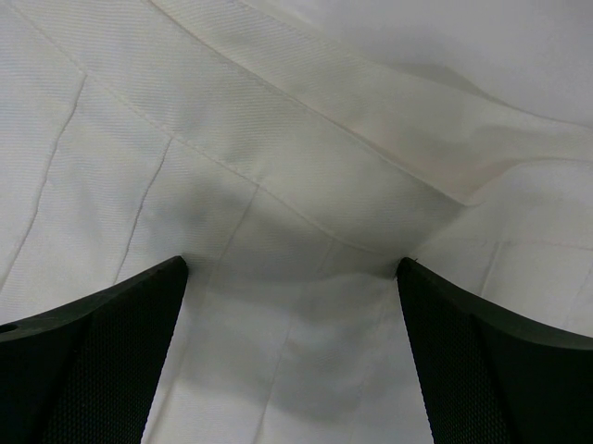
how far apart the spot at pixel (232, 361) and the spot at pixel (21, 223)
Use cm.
10.2 cm

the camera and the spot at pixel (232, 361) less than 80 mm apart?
no

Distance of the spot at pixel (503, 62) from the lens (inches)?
5.0 in

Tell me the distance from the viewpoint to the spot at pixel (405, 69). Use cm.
12.6 cm

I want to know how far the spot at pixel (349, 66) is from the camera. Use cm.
12.5 cm

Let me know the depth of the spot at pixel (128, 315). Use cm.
10.1 cm

